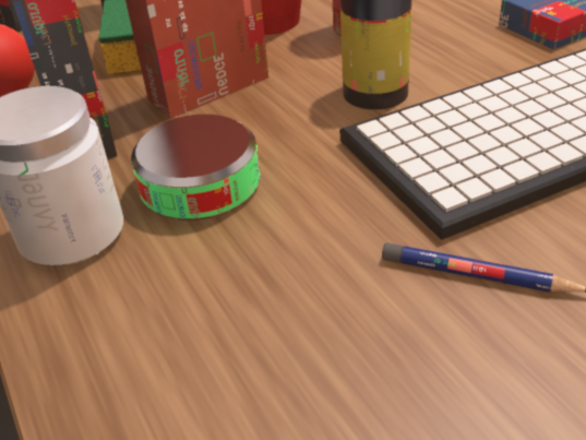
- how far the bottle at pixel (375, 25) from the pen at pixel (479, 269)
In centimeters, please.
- 21 centimetres
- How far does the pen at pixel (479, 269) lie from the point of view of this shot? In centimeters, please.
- 40 centimetres
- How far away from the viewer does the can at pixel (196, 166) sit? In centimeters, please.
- 45 centimetres
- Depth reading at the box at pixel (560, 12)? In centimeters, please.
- 61 centimetres
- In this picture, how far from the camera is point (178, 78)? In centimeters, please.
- 55 centimetres
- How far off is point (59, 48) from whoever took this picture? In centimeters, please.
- 47 centimetres
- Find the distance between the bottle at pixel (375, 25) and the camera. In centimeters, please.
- 51 centimetres
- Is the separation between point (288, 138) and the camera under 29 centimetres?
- no
